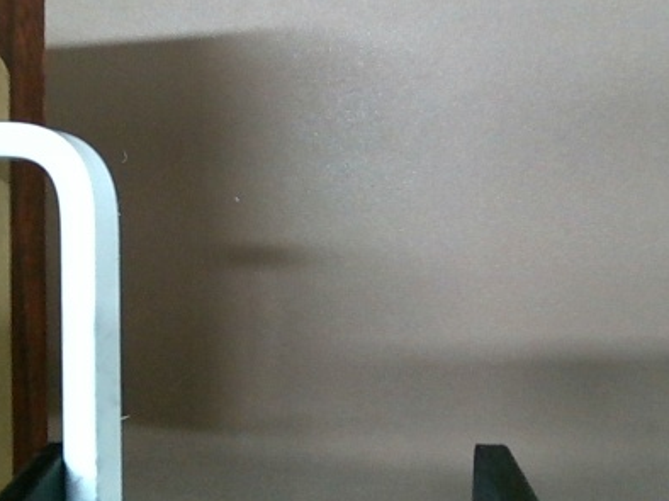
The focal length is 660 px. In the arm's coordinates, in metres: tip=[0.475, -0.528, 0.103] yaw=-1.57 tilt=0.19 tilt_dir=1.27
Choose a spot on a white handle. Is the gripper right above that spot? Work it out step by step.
White handle: pixel (82, 179)
Spot straight below the gripper: (345, 352)
Error right in the picture ≈ -0.032 m
Error up in the picture ≈ 0.071 m
Picture right, in the arm's axes = (cos(yaw), sin(yaw)) = (cos(-1.57), sin(-1.57)) = (0.001, -1.000)
Picture up, in the arm's axes = (-sin(yaw), cos(yaw)) = (1.000, 0.001)
Move = error right × picture right + error up × picture up = -0.032 × (0.001, -1.000) + 0.071 × (1.000, 0.001) = (0.071, 0.032) m
New position = tip + move = (0.475, -0.528) + (0.071, 0.032) = (0.546, -0.496) m
Length of the move = √(0.071² + 0.032²) = 0.078 m
Lined up (within 0.02 m)? 0.078 ≥ 0.02, so no
